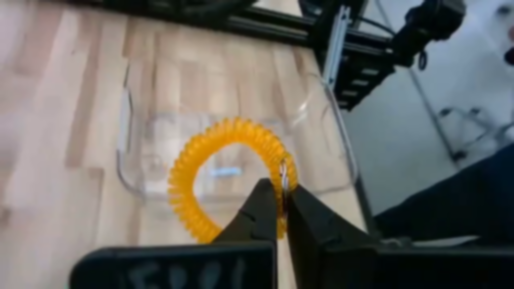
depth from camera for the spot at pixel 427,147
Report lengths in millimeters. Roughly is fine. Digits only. 2013
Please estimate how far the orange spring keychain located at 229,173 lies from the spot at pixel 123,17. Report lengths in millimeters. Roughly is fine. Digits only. 338
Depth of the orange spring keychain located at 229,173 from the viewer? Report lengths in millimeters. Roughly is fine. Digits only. 380
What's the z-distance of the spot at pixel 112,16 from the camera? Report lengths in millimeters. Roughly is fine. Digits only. 445
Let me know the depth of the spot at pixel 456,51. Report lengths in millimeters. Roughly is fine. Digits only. 2740
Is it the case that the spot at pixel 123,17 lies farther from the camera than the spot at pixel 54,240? yes
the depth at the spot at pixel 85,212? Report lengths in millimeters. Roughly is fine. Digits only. 302
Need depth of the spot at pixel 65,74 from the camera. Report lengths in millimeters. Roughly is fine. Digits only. 369
